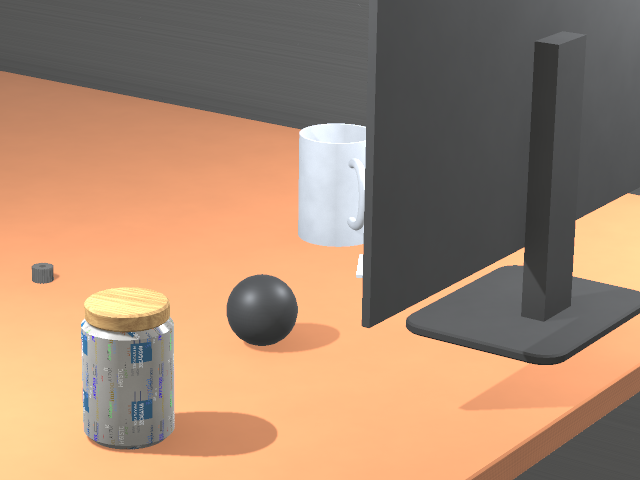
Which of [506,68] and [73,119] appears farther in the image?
[73,119]

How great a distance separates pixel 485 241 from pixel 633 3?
1.096 ft

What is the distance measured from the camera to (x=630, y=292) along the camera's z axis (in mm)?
1979

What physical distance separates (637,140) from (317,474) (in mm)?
649

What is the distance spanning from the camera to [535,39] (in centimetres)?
182.8

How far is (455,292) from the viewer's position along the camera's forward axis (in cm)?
197.1

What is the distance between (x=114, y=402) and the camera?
1606mm

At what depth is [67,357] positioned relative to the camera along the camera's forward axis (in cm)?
181.6

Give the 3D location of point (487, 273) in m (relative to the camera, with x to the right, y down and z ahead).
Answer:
(0.174, 0.035, 2.058)

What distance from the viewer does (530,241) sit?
1.88m

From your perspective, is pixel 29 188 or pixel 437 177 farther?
pixel 29 188

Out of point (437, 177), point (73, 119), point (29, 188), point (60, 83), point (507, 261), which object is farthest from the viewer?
point (60, 83)

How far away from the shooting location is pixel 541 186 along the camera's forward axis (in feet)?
6.10

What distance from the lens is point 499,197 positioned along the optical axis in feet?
6.00

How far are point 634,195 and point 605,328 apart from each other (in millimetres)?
478

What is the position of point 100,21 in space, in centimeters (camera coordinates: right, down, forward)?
(-30.4, -30.3, 274.7)

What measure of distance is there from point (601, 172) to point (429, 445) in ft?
1.55
